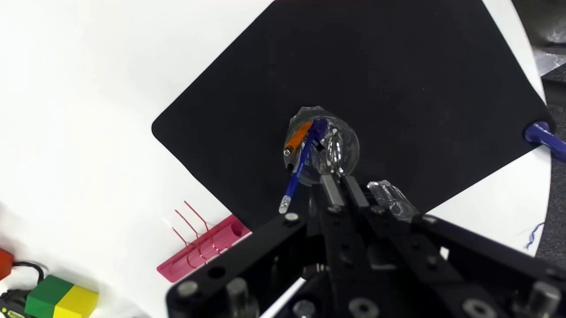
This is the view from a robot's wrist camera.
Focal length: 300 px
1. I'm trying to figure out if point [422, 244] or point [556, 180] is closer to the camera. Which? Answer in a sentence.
Looking at point [422, 244] and point [556, 180], what sits nearer the lens is point [422, 244].
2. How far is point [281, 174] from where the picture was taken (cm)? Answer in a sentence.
The photo places point [281, 174] at a depth of 45.5 centimeters.
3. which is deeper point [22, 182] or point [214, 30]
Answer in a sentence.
Given point [22, 182] and point [214, 30], the farther one from the lens is point [22, 182].
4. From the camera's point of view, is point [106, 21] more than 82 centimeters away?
no
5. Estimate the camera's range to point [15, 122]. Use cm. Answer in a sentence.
In camera coordinates, point [15, 122] has a depth of 45.1 centimeters.
